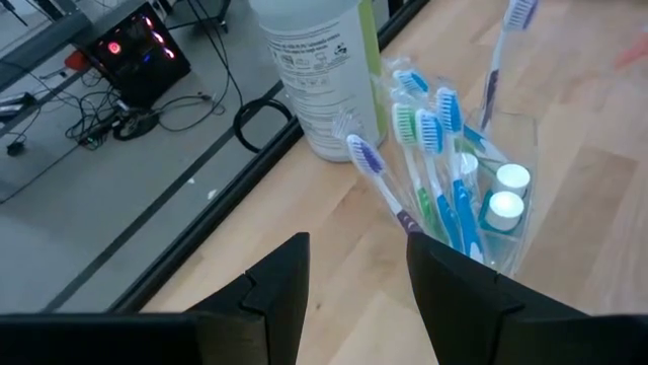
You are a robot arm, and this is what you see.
Input: TCP to the handle at pixel [473, 247], side/vertical/depth components?
Output: Expressed in the hand's own frame, the displacement to the handle at pixel [473, 247] is 3.8 in to the right, 2.7 in down and 4.4 in forward.
Input: Is the white cap at pixel [504, 212] beyond where the jaws end up after a 2 in advance along their pointing direction?
Output: Yes.
Input: How far is the fingertip position from the toothbrush at pixel [449, 110]?
Output: Distance from the claw tips to the toothbrush at pixel [449, 110] is estimated at 5.2 in.
